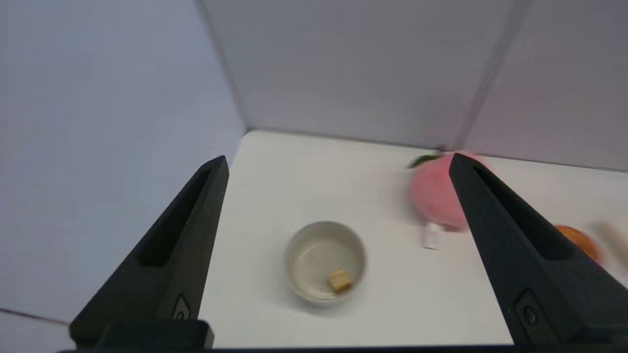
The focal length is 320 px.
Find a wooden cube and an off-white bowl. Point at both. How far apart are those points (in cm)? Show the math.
Wooden cube: at (340, 280), depth ≈ 44.2 cm
Off-white bowl: at (299, 248), depth ≈ 46.8 cm
Gap across the image ≈ 6.9 cm
Depth gap = 46.8 − 44.2 = 2.6 cm
Distance = √(gap across the image² + depth gap²) = √(6.9² + 2.6²) = 7.4 cm
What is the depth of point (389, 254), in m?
0.479
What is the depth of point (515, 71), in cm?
41.5
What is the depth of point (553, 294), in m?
0.069
